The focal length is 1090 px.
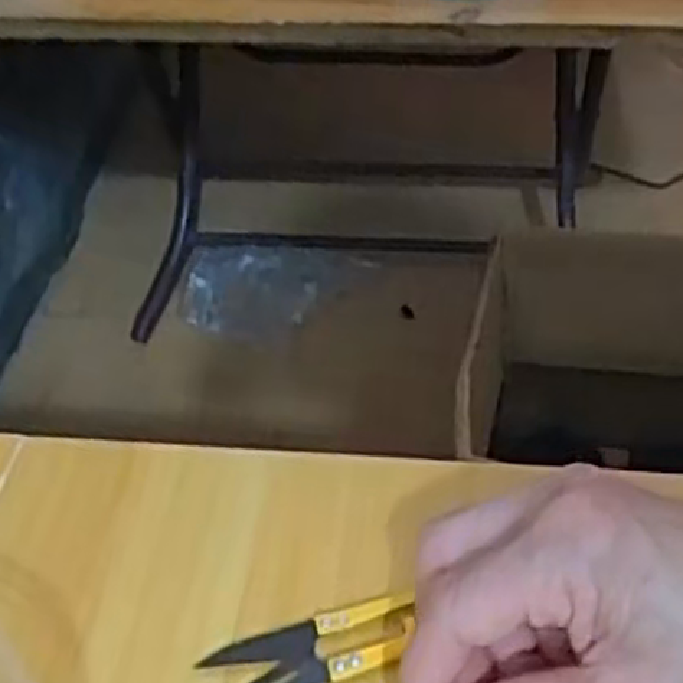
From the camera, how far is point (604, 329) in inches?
36.51

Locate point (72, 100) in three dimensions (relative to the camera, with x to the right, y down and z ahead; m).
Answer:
(-0.304, -0.277, 1.259)

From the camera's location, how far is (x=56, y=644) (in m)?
0.364

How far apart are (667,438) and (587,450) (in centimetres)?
7.9

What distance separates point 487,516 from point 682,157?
1.373m

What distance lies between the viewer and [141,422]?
117.0 cm

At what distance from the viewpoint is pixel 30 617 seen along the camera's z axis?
372 mm

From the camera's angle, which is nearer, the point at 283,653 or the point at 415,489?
the point at 283,653

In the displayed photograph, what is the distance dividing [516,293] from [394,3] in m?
0.284

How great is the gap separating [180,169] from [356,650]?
1079 millimetres

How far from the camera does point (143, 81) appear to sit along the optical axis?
1.215 meters

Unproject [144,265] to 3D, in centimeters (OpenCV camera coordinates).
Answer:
(-23.3, -9.2, 132.3)

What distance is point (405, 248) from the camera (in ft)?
3.921

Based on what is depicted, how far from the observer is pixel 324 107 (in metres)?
1.226

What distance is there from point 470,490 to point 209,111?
940 mm

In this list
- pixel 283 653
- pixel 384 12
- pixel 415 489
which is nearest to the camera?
pixel 283 653

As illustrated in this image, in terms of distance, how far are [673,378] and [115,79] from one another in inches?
26.96

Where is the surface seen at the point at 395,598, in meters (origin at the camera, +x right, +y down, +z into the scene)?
(0.018, 0.084, 0.363)

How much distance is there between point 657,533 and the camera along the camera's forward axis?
0.928 ft

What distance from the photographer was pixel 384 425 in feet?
3.990

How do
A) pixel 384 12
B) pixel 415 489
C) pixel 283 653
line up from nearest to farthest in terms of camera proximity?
pixel 283 653
pixel 415 489
pixel 384 12

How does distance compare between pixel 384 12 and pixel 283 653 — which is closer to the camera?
pixel 283 653
